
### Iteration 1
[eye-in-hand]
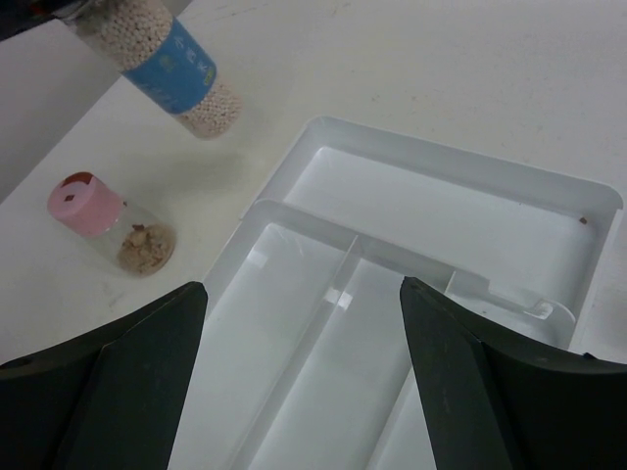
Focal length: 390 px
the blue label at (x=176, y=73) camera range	28 centimetres

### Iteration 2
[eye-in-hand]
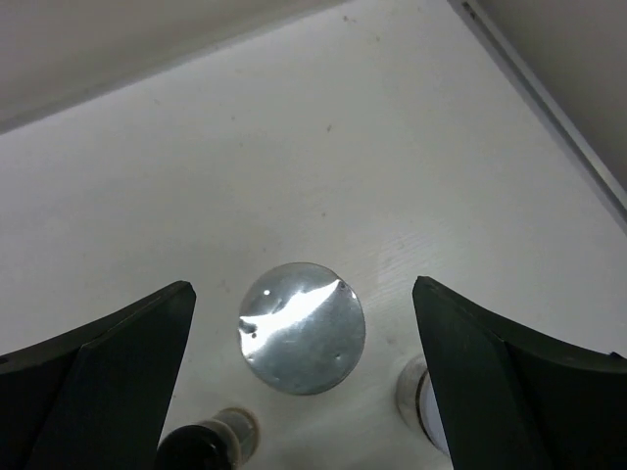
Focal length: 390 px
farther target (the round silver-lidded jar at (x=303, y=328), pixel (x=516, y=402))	The round silver-lidded jar at (x=303, y=328)

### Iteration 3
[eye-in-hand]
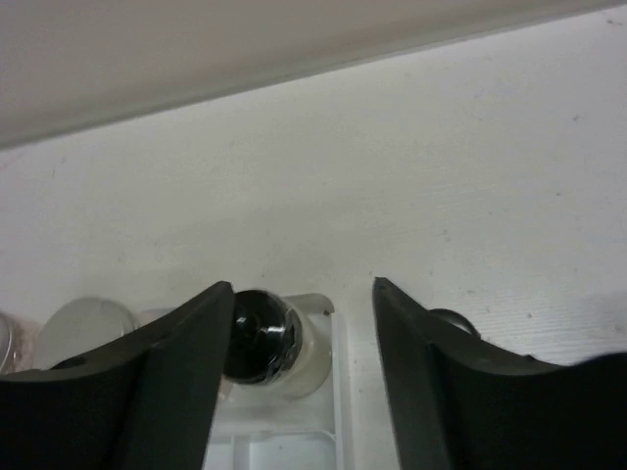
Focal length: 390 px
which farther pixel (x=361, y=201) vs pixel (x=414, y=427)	Pixel (x=361, y=201)
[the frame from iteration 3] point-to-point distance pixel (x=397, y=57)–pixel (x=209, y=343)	45 centimetres

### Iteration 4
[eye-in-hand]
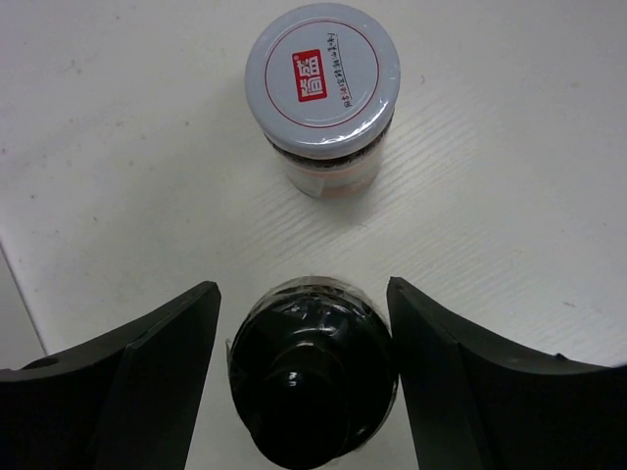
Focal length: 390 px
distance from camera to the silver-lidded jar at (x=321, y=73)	15 centimetres
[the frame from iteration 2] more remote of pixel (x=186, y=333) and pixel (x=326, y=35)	Pixel (x=326, y=35)

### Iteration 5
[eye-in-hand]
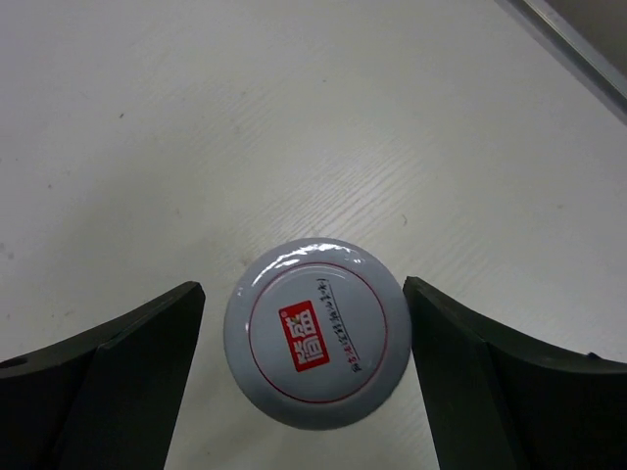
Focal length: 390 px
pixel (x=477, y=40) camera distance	24 centimetres
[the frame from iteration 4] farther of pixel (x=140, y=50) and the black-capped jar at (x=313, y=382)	Pixel (x=140, y=50)
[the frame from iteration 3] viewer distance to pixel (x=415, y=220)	36 centimetres
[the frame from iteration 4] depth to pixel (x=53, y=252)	25 centimetres
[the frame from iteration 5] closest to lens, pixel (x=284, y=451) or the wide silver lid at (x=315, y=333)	The wide silver lid at (x=315, y=333)
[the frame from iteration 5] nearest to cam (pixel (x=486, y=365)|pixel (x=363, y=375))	Pixel (x=486, y=365)
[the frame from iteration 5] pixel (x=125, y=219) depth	23 centimetres
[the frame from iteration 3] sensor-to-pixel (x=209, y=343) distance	11 centimetres
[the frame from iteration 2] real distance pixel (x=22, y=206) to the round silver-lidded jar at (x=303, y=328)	34 centimetres
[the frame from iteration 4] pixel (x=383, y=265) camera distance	23 centimetres
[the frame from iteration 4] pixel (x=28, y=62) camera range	27 centimetres
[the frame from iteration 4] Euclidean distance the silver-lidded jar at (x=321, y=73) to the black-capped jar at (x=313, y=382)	11 centimetres
